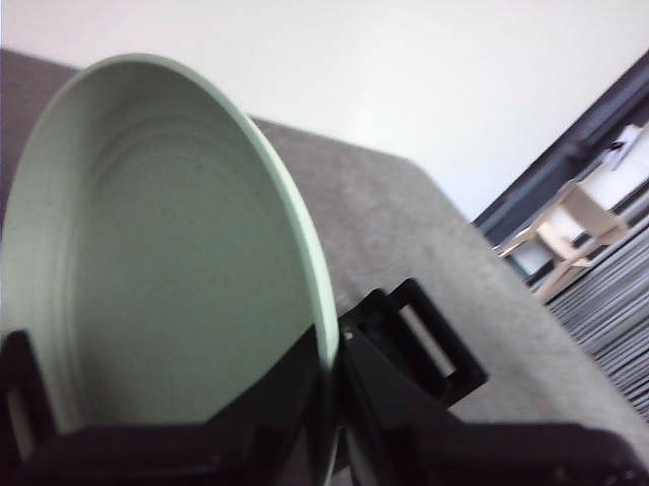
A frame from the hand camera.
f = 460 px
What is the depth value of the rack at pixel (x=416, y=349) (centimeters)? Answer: About 42.5 centimeters
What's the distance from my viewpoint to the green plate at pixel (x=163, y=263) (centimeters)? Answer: About 18.7 centimeters
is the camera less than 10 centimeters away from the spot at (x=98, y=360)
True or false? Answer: False
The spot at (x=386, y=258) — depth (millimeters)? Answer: About 646 millimeters
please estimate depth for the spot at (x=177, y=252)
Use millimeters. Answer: About 182 millimeters
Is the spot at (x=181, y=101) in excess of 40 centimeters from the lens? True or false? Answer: False
